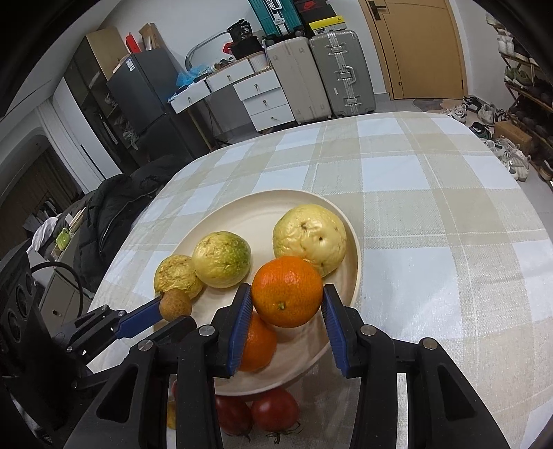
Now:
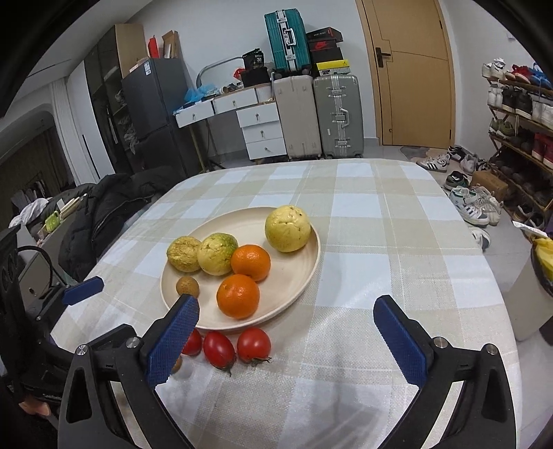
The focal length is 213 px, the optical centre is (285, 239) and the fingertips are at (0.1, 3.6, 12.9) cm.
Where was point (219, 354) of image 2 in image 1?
[234, 419]
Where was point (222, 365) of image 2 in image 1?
[237, 431]
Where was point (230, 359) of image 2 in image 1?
[247, 424]
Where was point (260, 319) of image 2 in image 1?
[286, 377]
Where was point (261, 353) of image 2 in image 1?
[284, 423]
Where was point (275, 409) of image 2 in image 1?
out of view
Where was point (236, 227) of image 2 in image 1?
[241, 222]
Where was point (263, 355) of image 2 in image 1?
[288, 425]
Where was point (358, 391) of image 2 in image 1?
out of view
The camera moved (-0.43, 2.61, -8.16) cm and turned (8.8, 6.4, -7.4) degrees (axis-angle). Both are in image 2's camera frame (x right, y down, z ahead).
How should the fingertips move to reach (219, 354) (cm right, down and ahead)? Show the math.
Same point in image 1: (234, 419)
Lens distortion: too large to triangulate
Estimated depth: about 14.9 cm
Right of the camera: about -5.4 cm
Down from the camera: about 9.5 cm
From the fingertips = (right, down, depth) - fingertips = (-5.4, 9.5, 14.9) - (0.1, 3.6, 12.9) = (-5.5, 5.9, 2.0) cm
Would closing now pinch that exact spot? no
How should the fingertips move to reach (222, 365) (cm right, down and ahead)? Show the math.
Same point in image 1: (237, 431)
Lens distortion: too large to triangulate
Estimated depth: about 14.7 cm
Right of the camera: about -5.2 cm
Down from the camera: about 10.5 cm
From the fingertips = (right, down, depth) - fingertips = (-5.2, 10.5, 14.7) - (0.1, 3.6, 12.9) = (-5.3, 6.9, 1.8) cm
Would closing now pinch that exact spot? no
